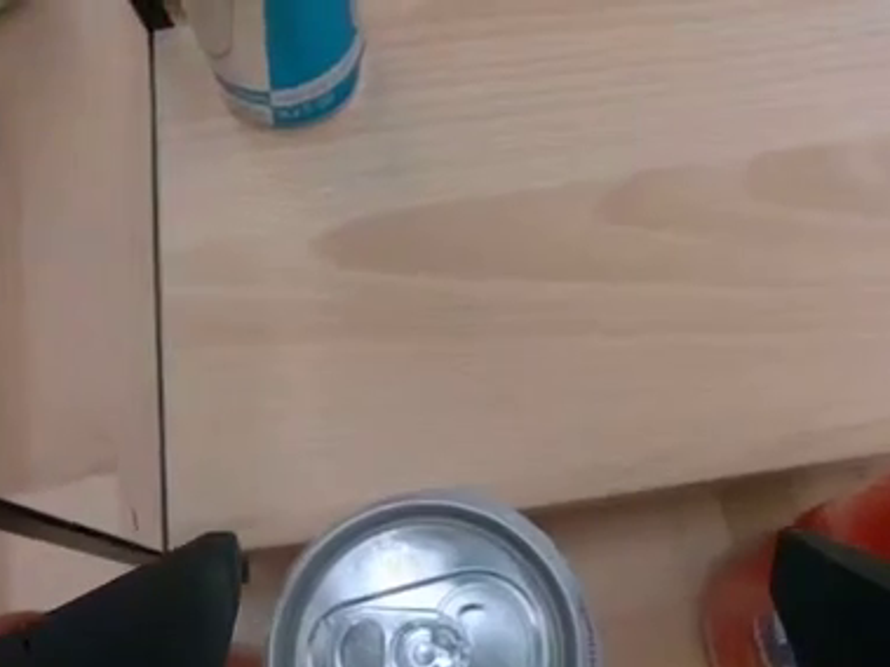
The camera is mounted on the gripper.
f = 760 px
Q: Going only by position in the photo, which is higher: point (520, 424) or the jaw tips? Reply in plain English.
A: Point (520, 424) is higher in the photo.
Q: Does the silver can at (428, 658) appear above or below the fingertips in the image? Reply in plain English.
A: In the image, the silver can at (428, 658) is below the fingertips.
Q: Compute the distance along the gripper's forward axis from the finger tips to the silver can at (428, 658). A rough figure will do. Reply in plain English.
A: Looks like 12mm.
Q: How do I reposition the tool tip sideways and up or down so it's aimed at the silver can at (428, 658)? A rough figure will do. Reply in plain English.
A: Translate 13mm left and 27mm down.
